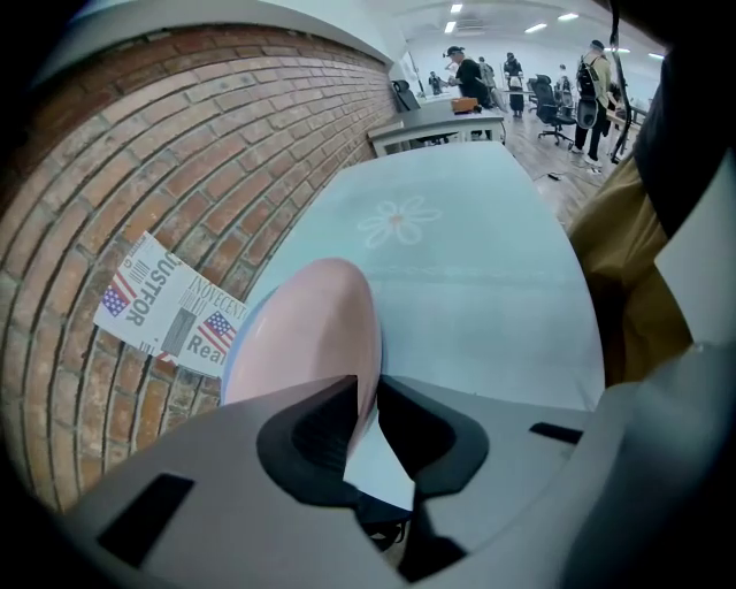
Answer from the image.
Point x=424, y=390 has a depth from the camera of eight centimetres.
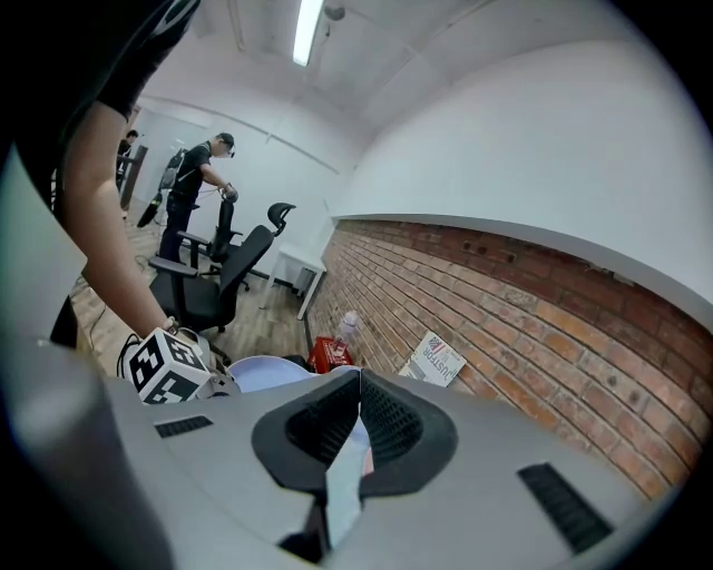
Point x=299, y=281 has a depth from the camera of two hundred ninety-one centimetres.
